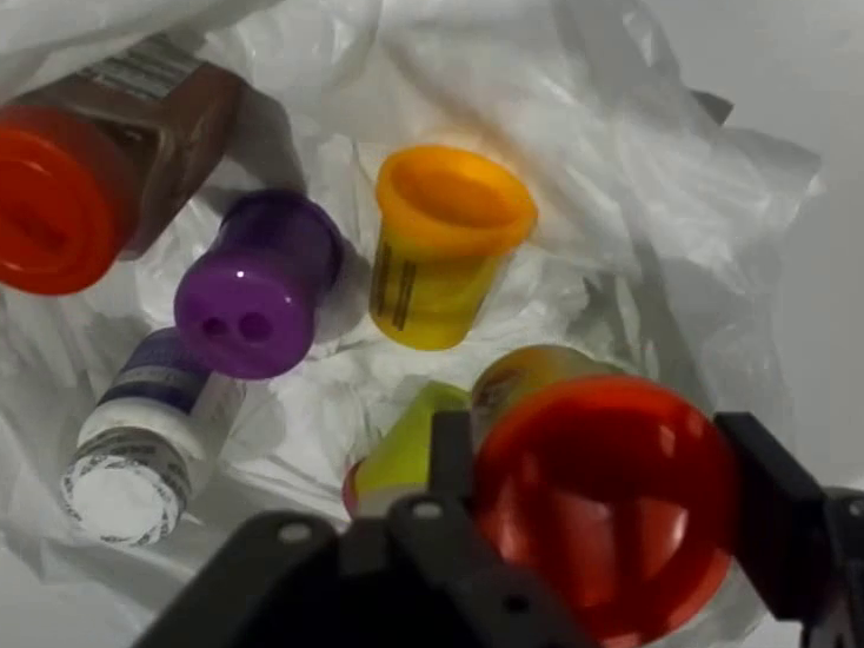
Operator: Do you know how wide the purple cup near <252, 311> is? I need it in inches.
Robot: Roughly 1.6 inches
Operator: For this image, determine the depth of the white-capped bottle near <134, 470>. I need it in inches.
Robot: Roughly 10.9 inches
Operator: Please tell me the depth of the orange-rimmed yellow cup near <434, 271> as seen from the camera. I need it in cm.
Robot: Roughly 26.8 centimetres
